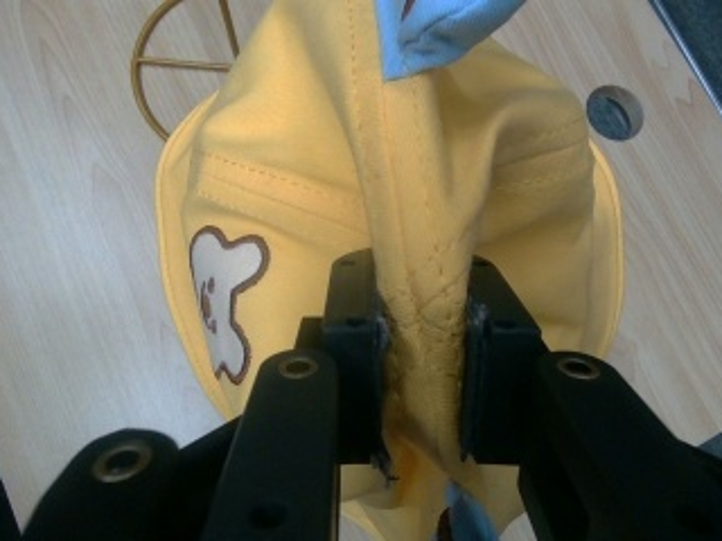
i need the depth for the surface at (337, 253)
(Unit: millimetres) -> 119mm
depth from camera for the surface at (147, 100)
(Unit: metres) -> 0.366m
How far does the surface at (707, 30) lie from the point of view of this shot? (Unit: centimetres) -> 116.2cm
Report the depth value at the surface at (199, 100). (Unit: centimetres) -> 36.9cm
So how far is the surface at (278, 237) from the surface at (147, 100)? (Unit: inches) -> 12.0in
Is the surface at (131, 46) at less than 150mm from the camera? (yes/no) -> No
